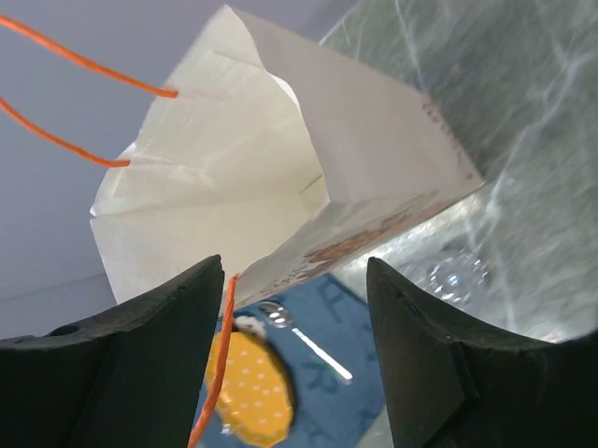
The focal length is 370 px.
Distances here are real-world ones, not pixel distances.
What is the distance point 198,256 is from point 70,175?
0.861ft

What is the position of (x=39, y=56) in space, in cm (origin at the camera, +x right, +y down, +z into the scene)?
(-21.9, -13.6, 29.9)

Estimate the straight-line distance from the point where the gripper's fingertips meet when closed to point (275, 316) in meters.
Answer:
0.407

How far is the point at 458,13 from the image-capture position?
0.357m

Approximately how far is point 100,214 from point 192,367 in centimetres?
22.2

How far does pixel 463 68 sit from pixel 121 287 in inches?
14.59

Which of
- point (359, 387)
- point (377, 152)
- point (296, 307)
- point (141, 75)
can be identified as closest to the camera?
point (377, 152)

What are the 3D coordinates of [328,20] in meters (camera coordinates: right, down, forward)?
(0.026, -0.234, 0.422)

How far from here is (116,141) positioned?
0.447 metres

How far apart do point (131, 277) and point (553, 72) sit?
0.398 m

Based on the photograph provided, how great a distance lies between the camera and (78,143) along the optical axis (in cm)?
41.6

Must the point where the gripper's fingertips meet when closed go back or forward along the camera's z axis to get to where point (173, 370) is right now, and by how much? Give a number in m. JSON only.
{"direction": "back", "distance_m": 0.053}

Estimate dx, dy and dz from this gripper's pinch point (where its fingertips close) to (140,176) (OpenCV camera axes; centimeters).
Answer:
(-11.9, -5.3, 12.6)

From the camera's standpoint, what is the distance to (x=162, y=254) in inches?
11.97

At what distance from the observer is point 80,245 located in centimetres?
66.9

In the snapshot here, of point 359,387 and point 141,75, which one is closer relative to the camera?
point 141,75

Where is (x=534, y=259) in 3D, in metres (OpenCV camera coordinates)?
(0.218, 0.036, 0.347)

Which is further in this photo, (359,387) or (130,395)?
(359,387)

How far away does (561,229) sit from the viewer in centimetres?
33.2

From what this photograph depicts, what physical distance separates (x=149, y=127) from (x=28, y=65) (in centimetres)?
15.7

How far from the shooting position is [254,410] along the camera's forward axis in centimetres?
59.9

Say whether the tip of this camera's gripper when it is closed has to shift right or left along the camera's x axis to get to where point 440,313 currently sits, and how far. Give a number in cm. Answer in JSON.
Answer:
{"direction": "right", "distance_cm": 3.8}

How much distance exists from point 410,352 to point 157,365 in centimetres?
5.9

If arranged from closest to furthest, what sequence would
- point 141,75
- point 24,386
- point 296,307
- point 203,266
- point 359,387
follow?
point 24,386, point 203,266, point 141,75, point 359,387, point 296,307

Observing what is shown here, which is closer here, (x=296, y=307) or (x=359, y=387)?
(x=359, y=387)

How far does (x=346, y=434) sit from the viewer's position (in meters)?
0.504

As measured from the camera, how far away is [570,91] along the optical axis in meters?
0.314
